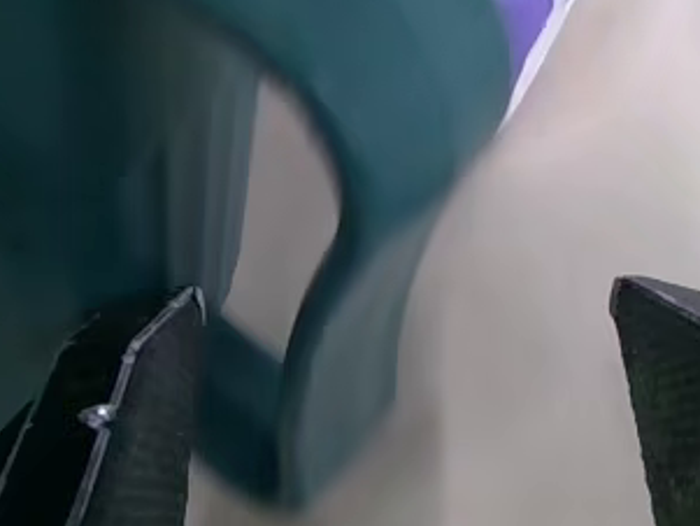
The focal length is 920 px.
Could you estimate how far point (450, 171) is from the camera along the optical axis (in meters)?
0.067

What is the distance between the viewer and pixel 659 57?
16.8 cm

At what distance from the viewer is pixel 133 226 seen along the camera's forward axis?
84mm

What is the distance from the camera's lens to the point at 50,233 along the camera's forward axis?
0.078 metres

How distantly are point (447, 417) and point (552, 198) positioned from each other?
4.5 centimetres

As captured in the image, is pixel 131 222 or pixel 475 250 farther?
pixel 475 250

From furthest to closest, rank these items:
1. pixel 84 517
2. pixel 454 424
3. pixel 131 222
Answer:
pixel 454 424, pixel 131 222, pixel 84 517

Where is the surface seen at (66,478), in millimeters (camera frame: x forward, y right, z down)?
(64, -20, 15)

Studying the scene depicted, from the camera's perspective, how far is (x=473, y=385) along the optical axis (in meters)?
0.119

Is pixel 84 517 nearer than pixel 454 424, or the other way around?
pixel 84 517

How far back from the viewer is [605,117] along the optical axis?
0.157m

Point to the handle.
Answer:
(347, 52)

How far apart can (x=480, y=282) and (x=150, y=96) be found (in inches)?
2.73

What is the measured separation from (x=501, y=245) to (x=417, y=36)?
0.250 ft

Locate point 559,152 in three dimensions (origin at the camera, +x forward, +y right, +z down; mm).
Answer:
(151, 34, -18)

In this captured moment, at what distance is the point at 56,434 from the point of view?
0.069 meters

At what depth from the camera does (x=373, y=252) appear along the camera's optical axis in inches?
2.64

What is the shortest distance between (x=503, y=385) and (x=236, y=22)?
7.4 cm
